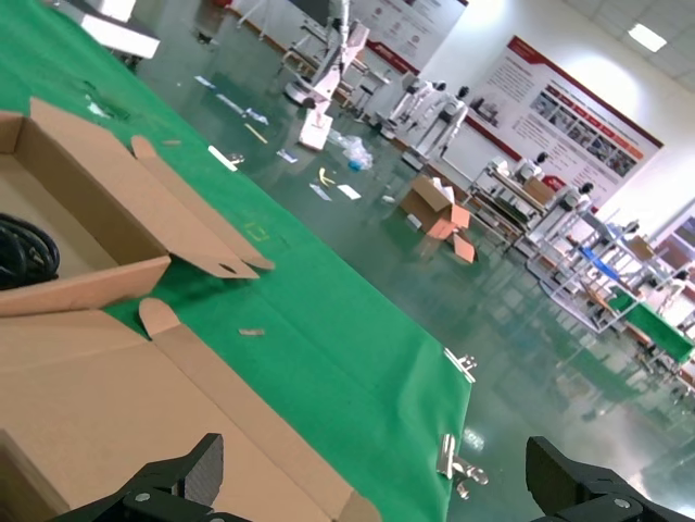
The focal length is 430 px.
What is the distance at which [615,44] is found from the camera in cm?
555.8

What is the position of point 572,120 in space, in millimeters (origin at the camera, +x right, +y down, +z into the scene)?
(3037, -1955, 5746)

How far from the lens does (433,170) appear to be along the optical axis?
634.3 cm

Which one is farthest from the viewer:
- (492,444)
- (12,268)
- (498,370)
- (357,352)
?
(498,370)

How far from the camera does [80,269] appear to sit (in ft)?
1.364

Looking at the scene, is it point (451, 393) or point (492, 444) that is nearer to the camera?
point (451, 393)

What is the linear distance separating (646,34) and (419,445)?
6956 mm

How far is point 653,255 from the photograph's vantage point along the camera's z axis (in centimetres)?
512.6

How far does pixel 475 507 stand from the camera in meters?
1.722

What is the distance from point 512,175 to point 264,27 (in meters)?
4.506

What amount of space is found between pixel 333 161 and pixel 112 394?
14.133 ft

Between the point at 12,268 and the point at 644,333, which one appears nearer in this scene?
the point at 12,268

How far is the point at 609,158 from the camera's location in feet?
18.583

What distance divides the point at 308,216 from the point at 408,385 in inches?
96.71

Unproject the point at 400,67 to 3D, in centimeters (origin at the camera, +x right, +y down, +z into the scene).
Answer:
(75.6, -293.7, 636.0)

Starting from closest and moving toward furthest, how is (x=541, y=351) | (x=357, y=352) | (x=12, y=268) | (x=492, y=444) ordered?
1. (x=12, y=268)
2. (x=357, y=352)
3. (x=492, y=444)
4. (x=541, y=351)

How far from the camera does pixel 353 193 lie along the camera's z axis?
3.997 metres

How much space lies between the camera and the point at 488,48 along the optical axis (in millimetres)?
6017

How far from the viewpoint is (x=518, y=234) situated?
19.103ft

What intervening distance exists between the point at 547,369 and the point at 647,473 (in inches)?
36.63

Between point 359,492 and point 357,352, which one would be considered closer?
point 359,492

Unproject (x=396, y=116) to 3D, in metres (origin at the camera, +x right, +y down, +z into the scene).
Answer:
(0.702, -2.188, 6.336)

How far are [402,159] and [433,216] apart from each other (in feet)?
7.434
